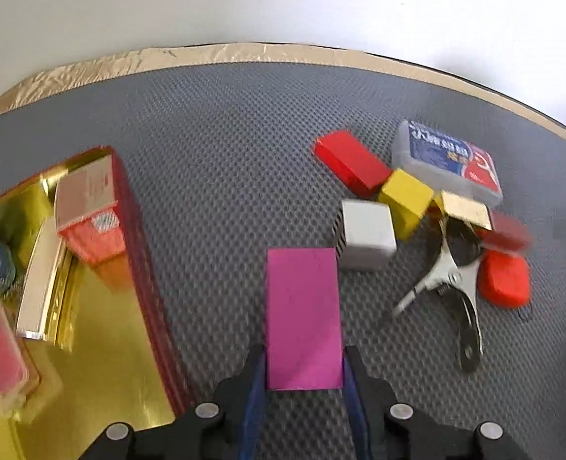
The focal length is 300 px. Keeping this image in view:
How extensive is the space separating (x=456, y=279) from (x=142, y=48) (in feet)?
1.507

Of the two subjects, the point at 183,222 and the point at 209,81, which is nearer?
the point at 183,222

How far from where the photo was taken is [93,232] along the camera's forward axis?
0.145 meters

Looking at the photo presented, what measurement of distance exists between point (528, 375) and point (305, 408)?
173 millimetres

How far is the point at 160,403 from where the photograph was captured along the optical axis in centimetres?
13.4

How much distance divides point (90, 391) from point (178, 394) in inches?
2.36

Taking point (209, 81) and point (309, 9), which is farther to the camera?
point (309, 9)

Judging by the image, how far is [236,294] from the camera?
170 mm

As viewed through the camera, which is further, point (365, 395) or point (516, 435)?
point (516, 435)

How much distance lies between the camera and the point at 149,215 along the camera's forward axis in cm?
19.3

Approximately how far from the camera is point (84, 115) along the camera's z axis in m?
0.254

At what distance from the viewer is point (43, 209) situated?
0.161 metres

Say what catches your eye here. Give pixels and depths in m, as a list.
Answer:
- tin [61, 306]: 0.147 m
- magenta block [303, 319]: 0.113 m

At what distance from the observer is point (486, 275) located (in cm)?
17.2

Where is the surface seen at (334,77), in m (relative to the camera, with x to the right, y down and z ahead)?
(0.053, -0.168, 0.297)

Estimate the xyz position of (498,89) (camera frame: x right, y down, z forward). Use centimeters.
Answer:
(38.6, -27.6, 40.9)

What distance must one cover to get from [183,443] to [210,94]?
282 millimetres

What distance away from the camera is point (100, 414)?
0.409ft
